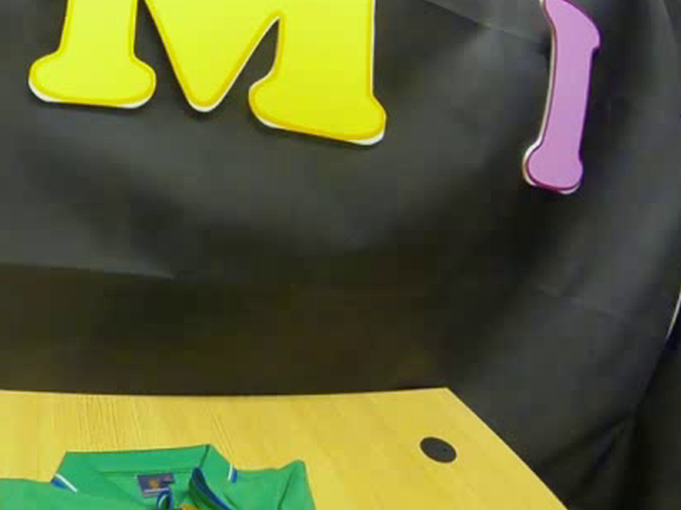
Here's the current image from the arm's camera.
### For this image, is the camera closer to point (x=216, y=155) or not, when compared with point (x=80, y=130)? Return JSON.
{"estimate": false}

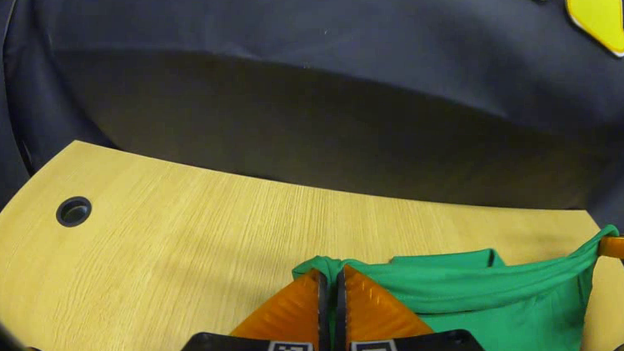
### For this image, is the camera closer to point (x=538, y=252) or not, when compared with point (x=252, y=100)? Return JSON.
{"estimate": false}

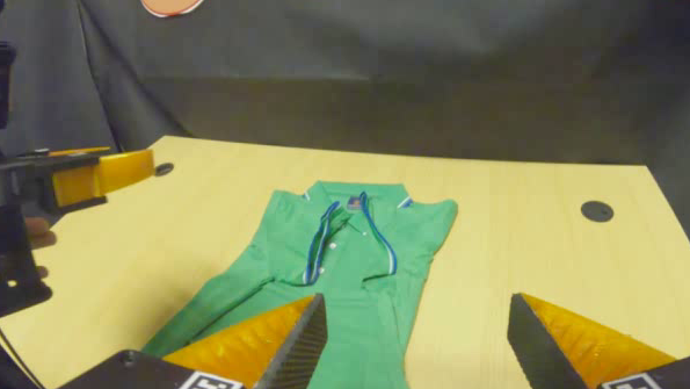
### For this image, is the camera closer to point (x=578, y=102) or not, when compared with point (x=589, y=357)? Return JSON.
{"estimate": false}

